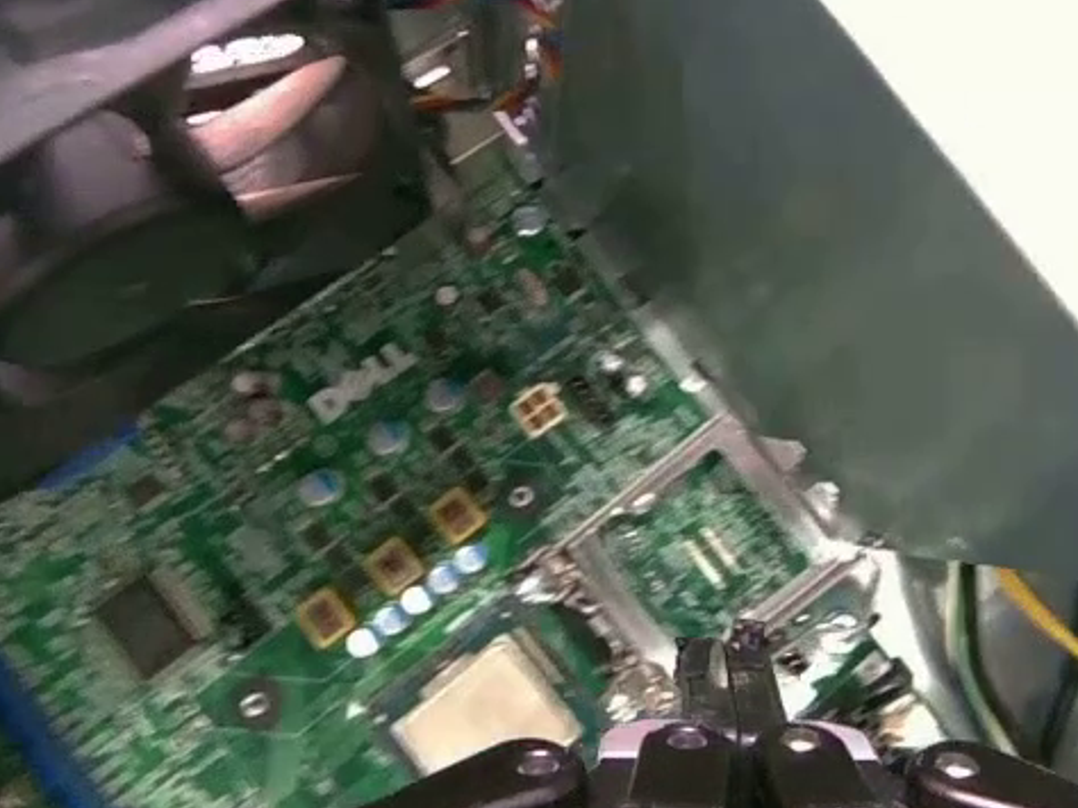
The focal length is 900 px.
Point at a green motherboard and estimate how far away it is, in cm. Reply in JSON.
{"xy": [292, 599], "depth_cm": 21.0}
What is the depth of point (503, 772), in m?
0.097
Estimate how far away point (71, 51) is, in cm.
8.6
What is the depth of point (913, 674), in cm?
24.2
